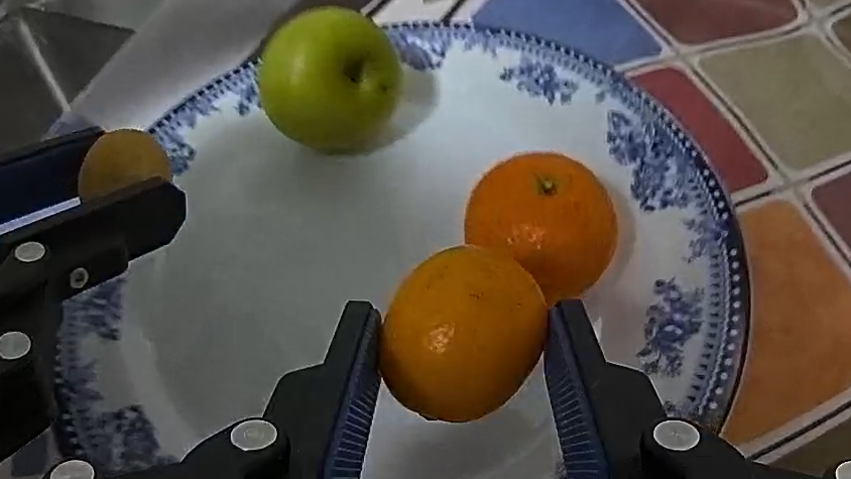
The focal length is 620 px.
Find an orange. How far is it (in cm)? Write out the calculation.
Pixel: (467, 319)
Edges: (417, 411), (506, 256)
Size in the image = √((506 - 417)² + (411 - 256)²) = 179 px
Real size ≈ 3.4 cm
Depth = focal length × real size / size in the image = 620 × 3.4 / 179 = 11.8 cm
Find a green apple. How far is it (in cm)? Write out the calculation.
Pixel: (328, 73)
Edges: (282, 132), (376, 24)
Size in the image = √((376 - 282)² + (132 - 24)²) = 143 px
Real size ≈ 4.8 cm
Depth = focal length × real size / size in the image = 620 × 4.8 / 143 = 20.8 cm
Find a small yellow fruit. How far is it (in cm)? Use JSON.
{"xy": [120, 159], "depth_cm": 14.9}
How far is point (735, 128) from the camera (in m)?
0.214
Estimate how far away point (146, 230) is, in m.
0.138
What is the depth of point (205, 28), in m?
0.256
